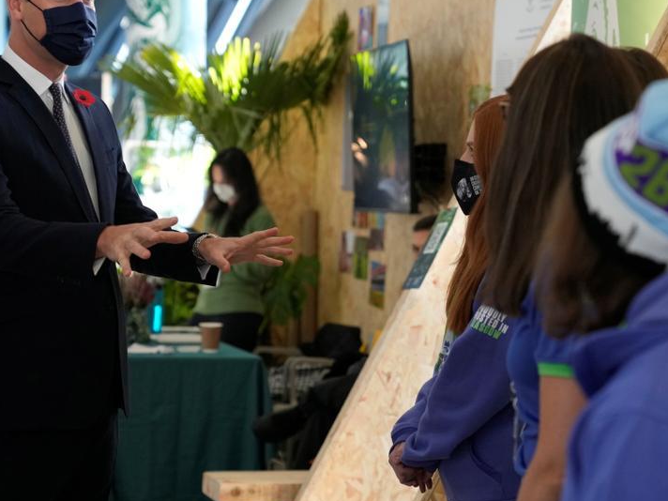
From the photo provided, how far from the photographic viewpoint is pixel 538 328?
5.18 feet

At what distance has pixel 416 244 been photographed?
19.5 feet

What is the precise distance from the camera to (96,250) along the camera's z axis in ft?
7.68

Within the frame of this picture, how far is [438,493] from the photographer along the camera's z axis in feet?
10.7

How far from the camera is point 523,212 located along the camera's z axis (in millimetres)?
1583

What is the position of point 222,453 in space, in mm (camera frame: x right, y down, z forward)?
(-449, 823, 5305)

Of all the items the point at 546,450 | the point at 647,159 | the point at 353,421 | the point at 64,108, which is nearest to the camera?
the point at 647,159

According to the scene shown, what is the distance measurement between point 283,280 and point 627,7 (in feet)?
14.9

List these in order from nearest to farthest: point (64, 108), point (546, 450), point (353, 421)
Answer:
1. point (546, 450)
2. point (64, 108)
3. point (353, 421)

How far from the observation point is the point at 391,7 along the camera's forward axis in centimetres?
732

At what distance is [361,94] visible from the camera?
734cm

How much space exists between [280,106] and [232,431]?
3044mm

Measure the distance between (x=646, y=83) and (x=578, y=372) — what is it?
61 cm

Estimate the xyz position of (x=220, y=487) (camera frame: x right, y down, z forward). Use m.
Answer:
(-0.35, 0.72, 3.99)

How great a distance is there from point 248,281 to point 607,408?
5904 mm

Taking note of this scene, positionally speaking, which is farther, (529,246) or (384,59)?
(384,59)

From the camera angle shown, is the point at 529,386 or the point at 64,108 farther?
the point at 64,108

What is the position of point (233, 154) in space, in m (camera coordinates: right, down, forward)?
(-0.54, -0.52, 7.01)

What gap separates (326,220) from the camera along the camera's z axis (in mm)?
8407

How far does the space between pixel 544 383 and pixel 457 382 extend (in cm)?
78

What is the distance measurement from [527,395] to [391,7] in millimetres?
5882

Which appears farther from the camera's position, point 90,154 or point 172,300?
point 172,300

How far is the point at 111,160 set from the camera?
275 cm
